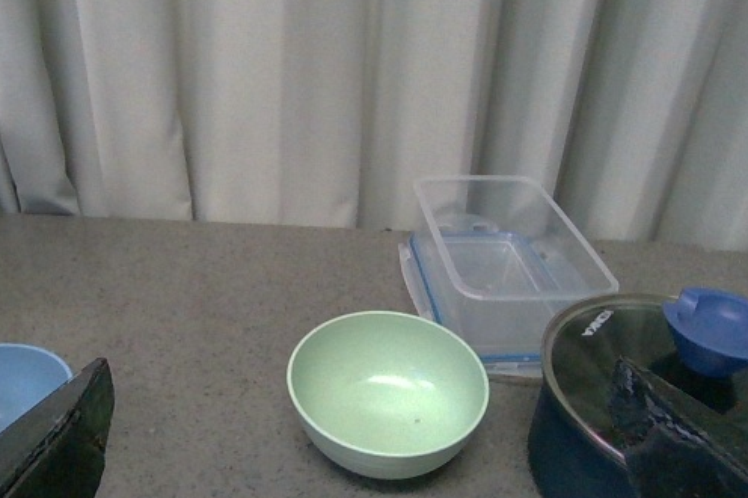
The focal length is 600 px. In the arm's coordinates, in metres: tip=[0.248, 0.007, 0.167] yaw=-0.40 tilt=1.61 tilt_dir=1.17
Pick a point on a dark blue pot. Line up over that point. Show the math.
Dark blue pot: pixel (578, 474)
Spot straight below the gripper: below the picture
Offset right in the picture ≈ 0.145 m
Offset up in the picture ≈ 0.159 m
Picture right, in the arm's axes = (cos(yaw), sin(yaw)) = (cos(-0.40), sin(-0.40)) = (0.921, -0.389)
Picture up, in the arm's axes = (-sin(yaw), cos(yaw)) = (0.389, 0.921)
Move = offset right × picture right + offset up × picture up = 0.145 × (0.921, -0.389) + 0.159 × (0.389, 0.921) = (0.195, 0.090) m
Target = tip + move = (0.248, 0.007) + (0.195, 0.090) = (0.443, 0.097) m
Distance to move = √(0.195² + 0.090²) = 0.215 m
Lined up already (within 0.02 m)? 0.215 ≥ 0.02, so no
